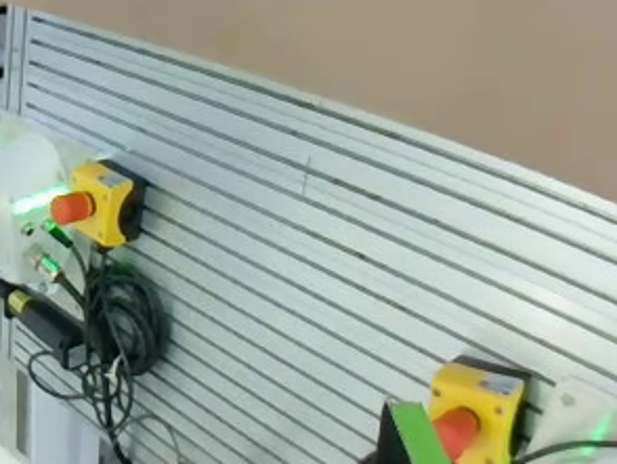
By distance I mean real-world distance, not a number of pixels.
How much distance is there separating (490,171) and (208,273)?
1.171 feet

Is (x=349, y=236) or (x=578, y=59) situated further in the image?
(x=349, y=236)

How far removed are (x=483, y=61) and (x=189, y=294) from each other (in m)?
0.51

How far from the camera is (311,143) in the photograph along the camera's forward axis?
72.7 cm

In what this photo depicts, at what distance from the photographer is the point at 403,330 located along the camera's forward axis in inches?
28.01

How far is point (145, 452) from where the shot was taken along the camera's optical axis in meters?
0.99

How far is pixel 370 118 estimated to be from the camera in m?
0.68

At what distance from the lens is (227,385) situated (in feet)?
2.85

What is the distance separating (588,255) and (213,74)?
41.8cm

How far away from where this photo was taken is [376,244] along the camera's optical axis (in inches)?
27.94

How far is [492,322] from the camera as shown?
0.65 m

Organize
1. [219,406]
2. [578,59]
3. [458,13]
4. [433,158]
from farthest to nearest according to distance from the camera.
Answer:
1. [219,406]
2. [433,158]
3. [458,13]
4. [578,59]

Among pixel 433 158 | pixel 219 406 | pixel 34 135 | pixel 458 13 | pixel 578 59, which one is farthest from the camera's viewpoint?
pixel 34 135

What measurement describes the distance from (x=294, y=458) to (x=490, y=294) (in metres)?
0.32

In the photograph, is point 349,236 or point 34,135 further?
point 34,135

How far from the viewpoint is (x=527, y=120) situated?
1.504 feet

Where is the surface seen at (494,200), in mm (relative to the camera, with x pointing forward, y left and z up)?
(629, -157, 25)

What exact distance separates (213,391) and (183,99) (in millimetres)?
341

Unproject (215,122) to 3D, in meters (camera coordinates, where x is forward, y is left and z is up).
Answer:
(0.792, 0.097, 0.115)

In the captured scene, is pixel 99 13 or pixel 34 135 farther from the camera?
pixel 34 135

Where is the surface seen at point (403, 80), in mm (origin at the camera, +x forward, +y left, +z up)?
(502, -66, 100)

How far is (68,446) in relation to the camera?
1224 millimetres

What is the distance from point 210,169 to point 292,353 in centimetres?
21.4
